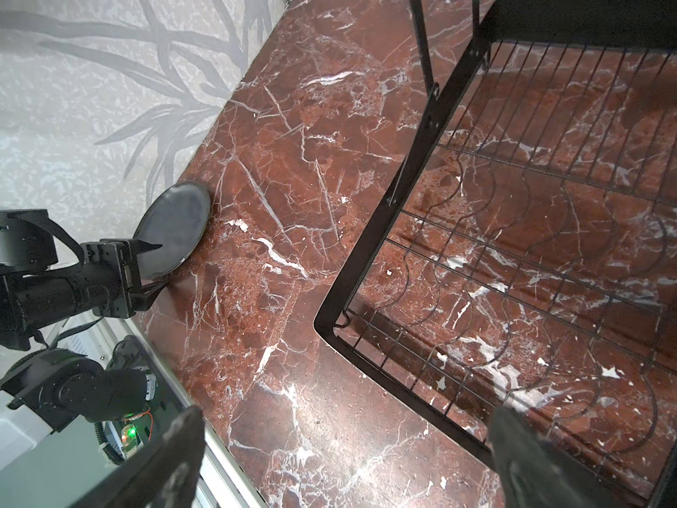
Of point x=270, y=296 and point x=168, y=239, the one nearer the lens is point x=270, y=296.
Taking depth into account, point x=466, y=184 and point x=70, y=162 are 26.4 inches apart.
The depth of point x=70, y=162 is 20.7 inches.
